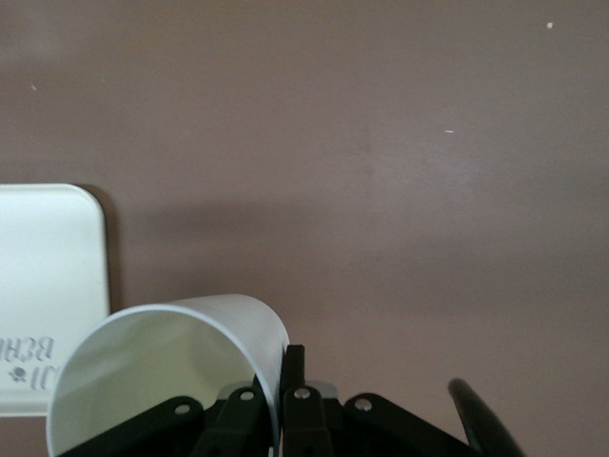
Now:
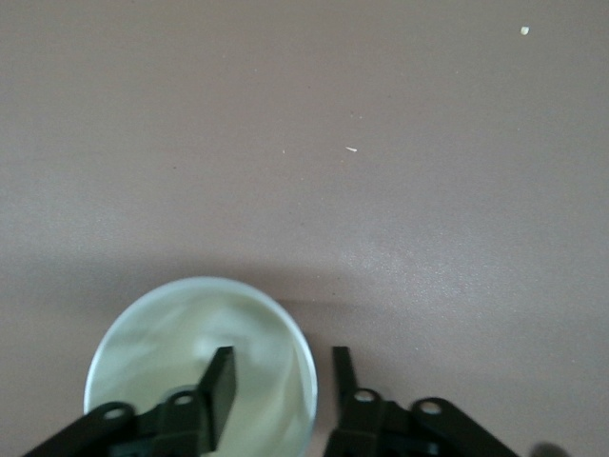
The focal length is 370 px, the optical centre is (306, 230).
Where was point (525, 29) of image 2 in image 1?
[550, 24]
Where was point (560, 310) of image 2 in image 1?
[584, 203]
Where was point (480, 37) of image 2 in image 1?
[521, 37]
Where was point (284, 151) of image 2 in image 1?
[409, 142]
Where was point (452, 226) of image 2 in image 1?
[518, 167]
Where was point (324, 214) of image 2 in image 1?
[441, 176]
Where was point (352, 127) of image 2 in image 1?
[448, 117]
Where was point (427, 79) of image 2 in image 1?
[491, 74]
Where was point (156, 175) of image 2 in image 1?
[331, 173]
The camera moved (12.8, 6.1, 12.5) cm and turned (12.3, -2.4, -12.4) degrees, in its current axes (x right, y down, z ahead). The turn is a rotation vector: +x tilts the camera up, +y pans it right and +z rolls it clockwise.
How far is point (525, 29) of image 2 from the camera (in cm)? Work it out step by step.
Same point in image 1: (550, 24)
Lens distortion: small
With the camera's turn undone = (550, 24) rotated by (-12.3, 2.4, 12.4) degrees = (582, 167)
Parallax in y = 167 - 29 = 138 px
Pixels from centre = 167 - 230 = -63 px
Depth = (focal length * move down - pixels from centre * move ahead) / parallax = (370 * 6.1 - (-63) * 12.5) / 138 = (2257 - (-787.5)) / 138 = 3044.5 / 138 = 22.1 cm
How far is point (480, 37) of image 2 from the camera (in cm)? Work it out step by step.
Same point in image 1: (521, 37)
Lens distortion: small
With the camera's turn undone = (521, 37) rotated by (-12.3, 2.4, 12.4) degrees = (553, 173)
Parallax in y = 173 - 37 = 136 px
Pixels from centre = 173 - 230 = -57 px
Depth = (focal length * move down - pixels from centre * move ahead) / parallax = (370 * 6.1 - (-57) * 12.5) / 136 = (2257 - (-712.5)) / 136 = 2969.5 / 136 = 21.8 cm
